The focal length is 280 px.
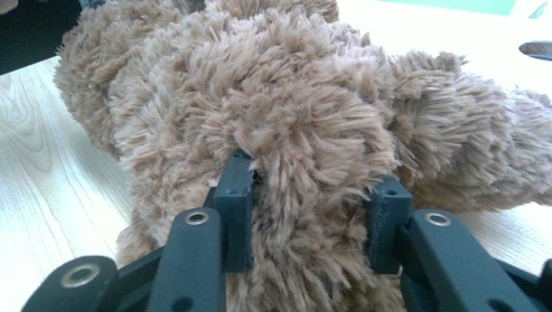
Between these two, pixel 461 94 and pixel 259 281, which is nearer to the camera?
pixel 259 281

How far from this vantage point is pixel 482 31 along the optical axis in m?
0.34

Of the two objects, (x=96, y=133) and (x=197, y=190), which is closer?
(x=197, y=190)

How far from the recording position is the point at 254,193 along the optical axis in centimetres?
8.4

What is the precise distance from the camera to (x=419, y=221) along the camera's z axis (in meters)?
0.07

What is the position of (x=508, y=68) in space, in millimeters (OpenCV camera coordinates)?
(230, -87, 277)

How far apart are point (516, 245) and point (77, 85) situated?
0.912 feet

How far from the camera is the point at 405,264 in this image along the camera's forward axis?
0.238ft

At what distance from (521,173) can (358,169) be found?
66 mm

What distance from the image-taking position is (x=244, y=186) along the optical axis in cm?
7.5

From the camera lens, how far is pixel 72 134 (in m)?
0.27

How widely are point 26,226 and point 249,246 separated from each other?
0.21 metres

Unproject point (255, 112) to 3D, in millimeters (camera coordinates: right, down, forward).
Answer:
(-6, -13, 87)

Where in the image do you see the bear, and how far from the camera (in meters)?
(306,161), 0.081 meters

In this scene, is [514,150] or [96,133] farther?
[96,133]

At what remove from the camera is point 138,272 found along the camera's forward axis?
64 mm

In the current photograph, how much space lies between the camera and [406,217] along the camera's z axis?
0.247 ft
